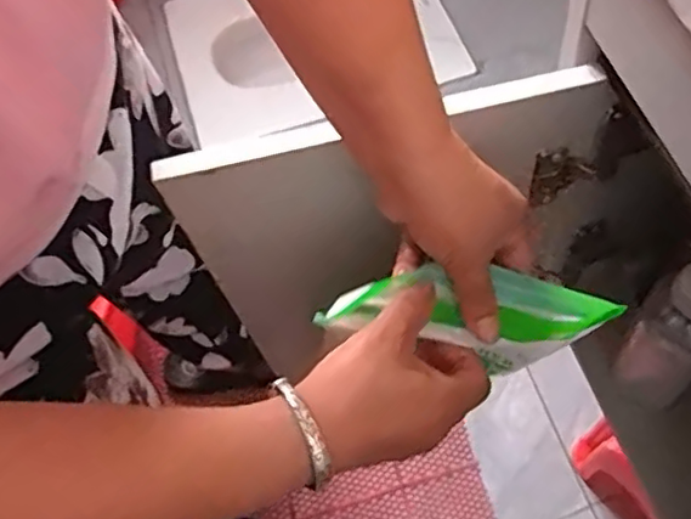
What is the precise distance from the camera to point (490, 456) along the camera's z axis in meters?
0.959

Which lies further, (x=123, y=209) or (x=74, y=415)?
(x=123, y=209)

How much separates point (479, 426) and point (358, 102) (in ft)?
2.425

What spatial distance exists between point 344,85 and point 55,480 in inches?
7.92

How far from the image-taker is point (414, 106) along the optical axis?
328mm

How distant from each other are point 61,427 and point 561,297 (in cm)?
24.6

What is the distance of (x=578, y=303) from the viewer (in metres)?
0.377

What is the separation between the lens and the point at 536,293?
0.382 meters

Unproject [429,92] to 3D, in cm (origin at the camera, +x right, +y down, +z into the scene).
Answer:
(3.9, -7.7, 33.3)

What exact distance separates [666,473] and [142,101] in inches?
20.88

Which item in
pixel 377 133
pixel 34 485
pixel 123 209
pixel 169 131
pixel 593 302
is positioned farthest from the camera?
pixel 169 131

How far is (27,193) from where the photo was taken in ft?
0.959

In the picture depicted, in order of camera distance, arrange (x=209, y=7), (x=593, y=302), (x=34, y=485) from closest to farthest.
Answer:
1. (x=34, y=485)
2. (x=593, y=302)
3. (x=209, y=7)

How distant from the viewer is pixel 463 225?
1.139 feet

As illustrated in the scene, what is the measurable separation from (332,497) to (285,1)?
77.3 centimetres

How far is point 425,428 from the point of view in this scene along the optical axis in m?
0.354

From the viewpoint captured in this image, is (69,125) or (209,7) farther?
(209,7)

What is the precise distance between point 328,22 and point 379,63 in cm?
2.7

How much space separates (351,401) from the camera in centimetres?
34.1

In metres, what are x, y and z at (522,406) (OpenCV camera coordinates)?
(0.247, 0.206, 0.975)

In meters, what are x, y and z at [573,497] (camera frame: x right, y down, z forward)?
(0.299, 0.313, 0.906)

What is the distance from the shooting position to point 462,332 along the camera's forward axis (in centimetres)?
40.0
